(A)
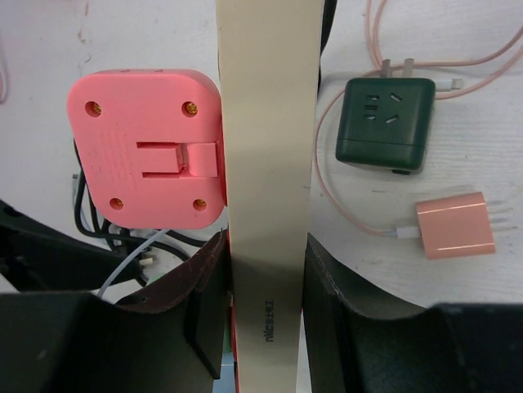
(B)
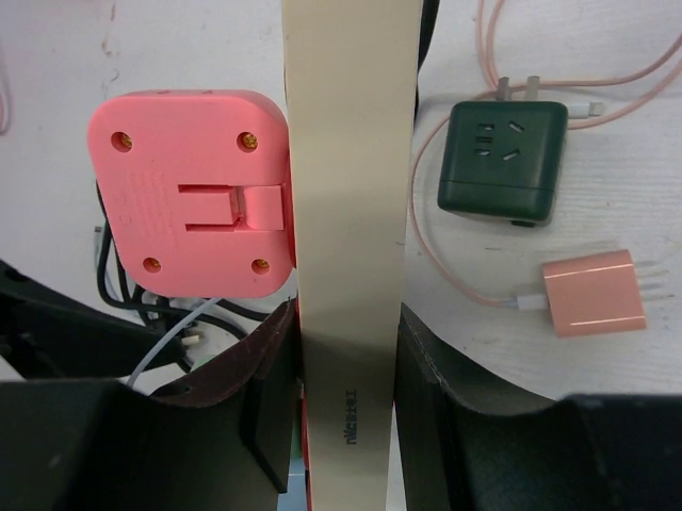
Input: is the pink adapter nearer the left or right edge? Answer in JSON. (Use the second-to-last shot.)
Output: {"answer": "left"}
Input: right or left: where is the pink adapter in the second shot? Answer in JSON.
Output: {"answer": "left"}
